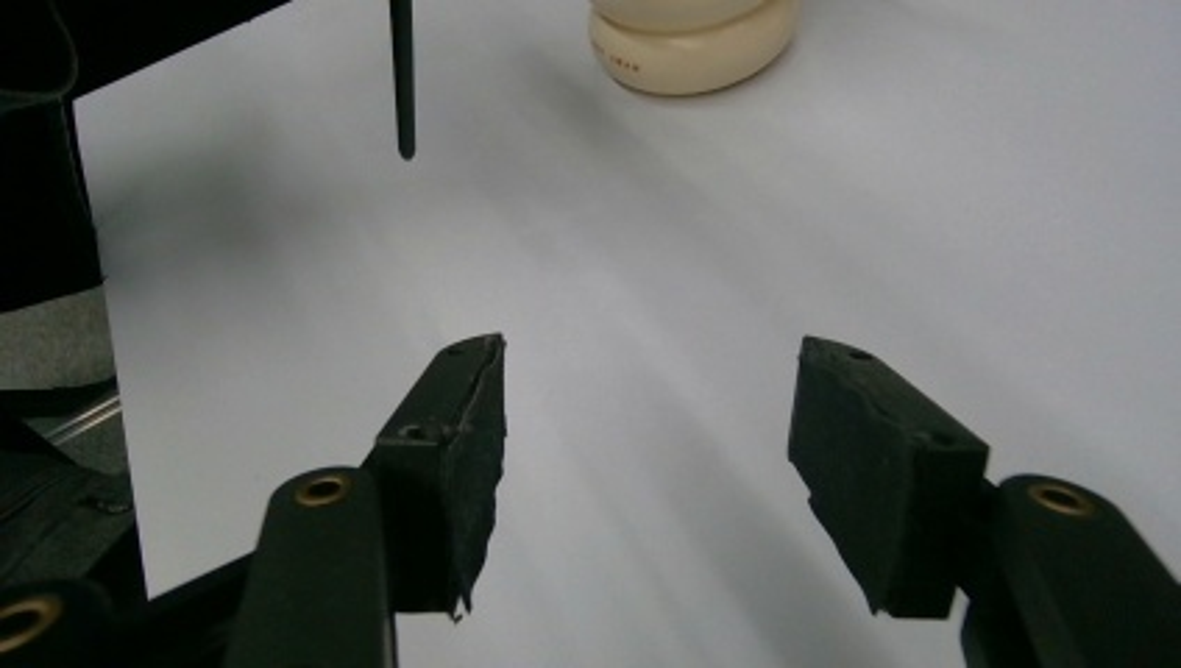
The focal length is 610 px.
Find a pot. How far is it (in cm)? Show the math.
Location: (689, 43)
Opposite edges: (594, 48), (784, 48)
Span in the image = 784 - 594 = 190 px
Actual span ≈ 8.9 cm
Distance = focal length * actual span / span in the image = 610 * 8.9 / 190 = 28.6 cm
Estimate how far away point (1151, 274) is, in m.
0.20
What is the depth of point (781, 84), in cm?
28.5
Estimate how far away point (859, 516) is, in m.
0.08
